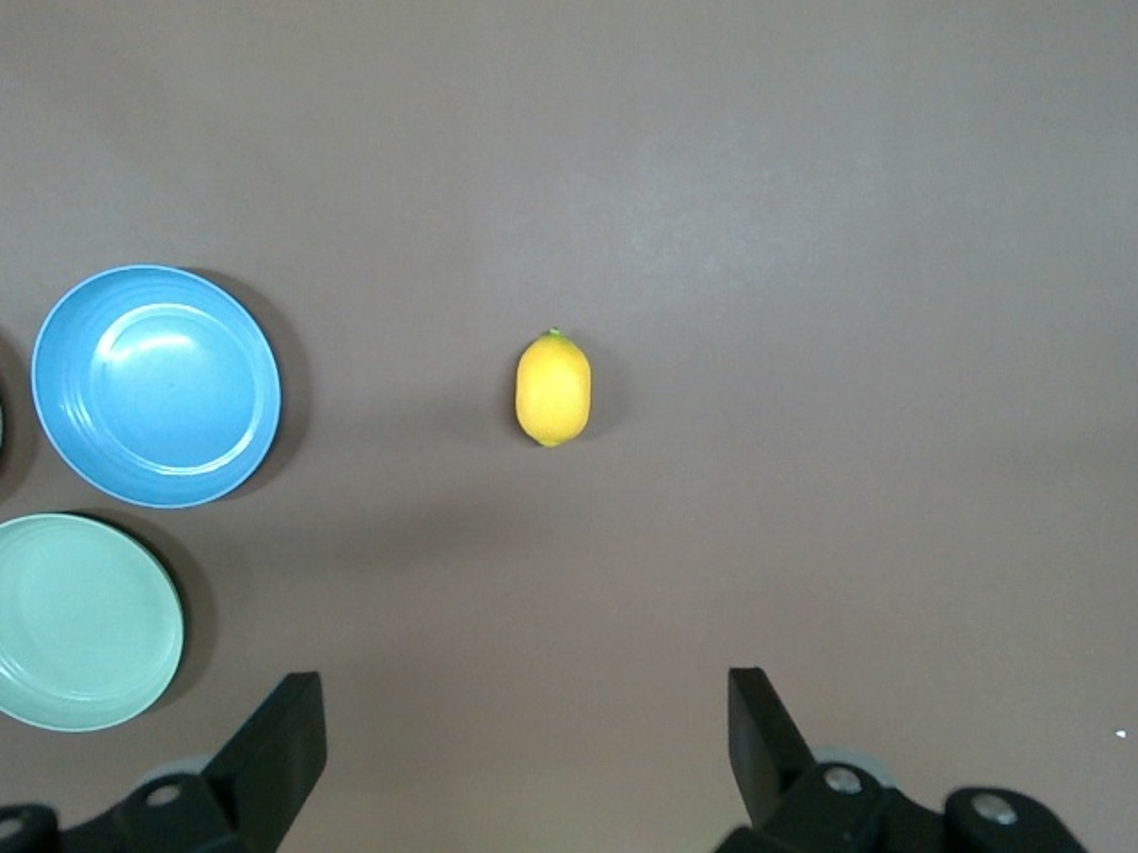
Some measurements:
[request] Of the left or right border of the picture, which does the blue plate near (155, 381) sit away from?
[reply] Right.
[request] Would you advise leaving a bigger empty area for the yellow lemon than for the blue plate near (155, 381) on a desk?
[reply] No.
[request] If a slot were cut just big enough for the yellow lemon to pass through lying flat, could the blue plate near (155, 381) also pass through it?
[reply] No.
